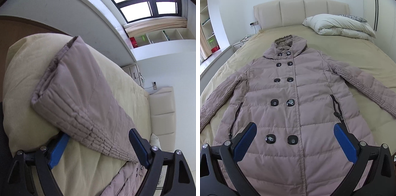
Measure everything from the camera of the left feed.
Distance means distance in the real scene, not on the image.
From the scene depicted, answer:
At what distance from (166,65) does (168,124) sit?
1.273 meters

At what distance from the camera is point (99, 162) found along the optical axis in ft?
0.550

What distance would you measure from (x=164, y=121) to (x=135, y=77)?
1.107 metres

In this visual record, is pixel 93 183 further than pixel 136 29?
No

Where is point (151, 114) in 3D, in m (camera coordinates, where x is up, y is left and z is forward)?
(-0.322, -1.101, 1.663)

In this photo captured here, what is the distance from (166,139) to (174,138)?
21.3 cm

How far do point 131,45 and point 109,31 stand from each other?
1.148 m

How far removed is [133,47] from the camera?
1.772 metres

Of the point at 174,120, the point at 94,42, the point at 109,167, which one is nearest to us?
the point at 109,167

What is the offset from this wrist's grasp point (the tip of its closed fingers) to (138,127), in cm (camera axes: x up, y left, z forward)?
(-15.3, -27.3, 43.1)

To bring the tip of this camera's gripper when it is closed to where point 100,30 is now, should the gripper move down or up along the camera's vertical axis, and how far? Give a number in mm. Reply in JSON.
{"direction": "up", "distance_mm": 822}

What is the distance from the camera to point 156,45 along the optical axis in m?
1.445

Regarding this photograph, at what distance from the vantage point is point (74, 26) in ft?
2.457

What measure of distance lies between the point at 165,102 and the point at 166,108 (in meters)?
0.113

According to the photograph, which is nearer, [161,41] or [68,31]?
[68,31]

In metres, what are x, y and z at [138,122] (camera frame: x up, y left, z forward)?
(-0.165, -0.275, 0.572)

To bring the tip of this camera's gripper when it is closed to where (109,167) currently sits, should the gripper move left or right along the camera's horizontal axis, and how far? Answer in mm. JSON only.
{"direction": "right", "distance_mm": 29}

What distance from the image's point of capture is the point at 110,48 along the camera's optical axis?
121.4 cm

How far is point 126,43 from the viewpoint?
1.216 metres

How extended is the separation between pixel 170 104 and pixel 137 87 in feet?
4.524

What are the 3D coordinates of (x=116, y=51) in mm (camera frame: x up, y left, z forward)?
(731, -292, 1313)

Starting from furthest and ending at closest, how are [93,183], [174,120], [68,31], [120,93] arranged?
[174,120] → [68,31] → [120,93] → [93,183]

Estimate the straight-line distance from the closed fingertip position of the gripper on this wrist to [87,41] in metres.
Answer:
1.182

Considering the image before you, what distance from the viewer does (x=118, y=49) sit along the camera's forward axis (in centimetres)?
125.7

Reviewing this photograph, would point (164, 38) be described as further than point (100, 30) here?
Yes

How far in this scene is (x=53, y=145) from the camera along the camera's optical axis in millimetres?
72

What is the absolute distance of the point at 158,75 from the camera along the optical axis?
5.557ft
